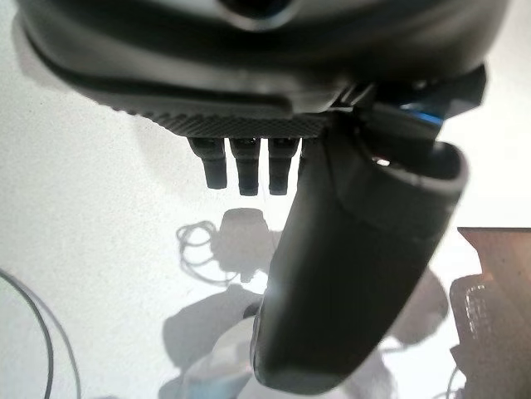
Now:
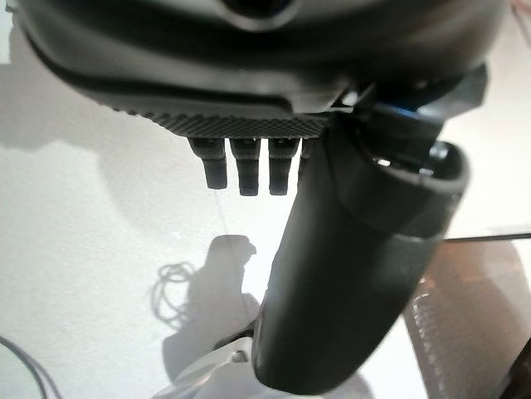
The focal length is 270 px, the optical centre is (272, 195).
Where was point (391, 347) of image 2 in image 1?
[434, 337]
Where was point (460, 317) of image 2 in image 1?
[517, 315]
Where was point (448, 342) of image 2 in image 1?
[500, 340]
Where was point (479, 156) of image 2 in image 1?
out of view
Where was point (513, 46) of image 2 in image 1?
out of view
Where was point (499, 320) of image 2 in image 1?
out of view
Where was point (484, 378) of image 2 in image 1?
out of view
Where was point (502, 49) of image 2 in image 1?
out of view
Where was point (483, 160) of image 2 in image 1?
out of view
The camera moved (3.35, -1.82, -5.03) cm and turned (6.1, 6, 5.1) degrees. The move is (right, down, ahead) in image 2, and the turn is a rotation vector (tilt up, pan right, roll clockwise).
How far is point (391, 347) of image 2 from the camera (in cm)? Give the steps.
Match in image 1: (434, 337)
Lens distortion: small
Without the rotation = (434, 337) rotated by (-6.1, -6, -5.1) degrees = (419, 352)
Disparity in x = 419 - 391 = 28 px
Pixels from centre = 419 - 272 = 147 px
Depth = (focal length × move right - pixels from centre × move ahead) / disparity = (270 × 3.35 - 147 × (-5.03)) / 28 = (904.5 - (-739.41)) / 28 = 1643.91 / 28 = 58.7 cm
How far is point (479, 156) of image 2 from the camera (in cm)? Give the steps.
Match in image 1: out of view, so can't triangulate
Depth by eye ≈ 78.2 cm
